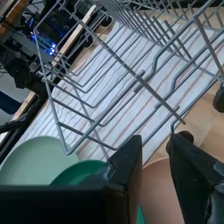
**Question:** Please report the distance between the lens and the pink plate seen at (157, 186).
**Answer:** Approximately 0.306m.

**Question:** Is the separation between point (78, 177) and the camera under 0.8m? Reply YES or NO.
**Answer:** YES.

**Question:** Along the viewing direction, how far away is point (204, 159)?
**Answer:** Approximately 0.072m.

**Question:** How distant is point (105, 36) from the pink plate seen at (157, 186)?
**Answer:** Approximately 0.520m.

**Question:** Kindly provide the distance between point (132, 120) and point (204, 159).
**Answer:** Approximately 0.334m.

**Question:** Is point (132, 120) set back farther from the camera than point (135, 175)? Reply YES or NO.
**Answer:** YES.

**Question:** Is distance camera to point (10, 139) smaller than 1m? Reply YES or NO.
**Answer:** YES.

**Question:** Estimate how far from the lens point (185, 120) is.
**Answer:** Approximately 0.326m.

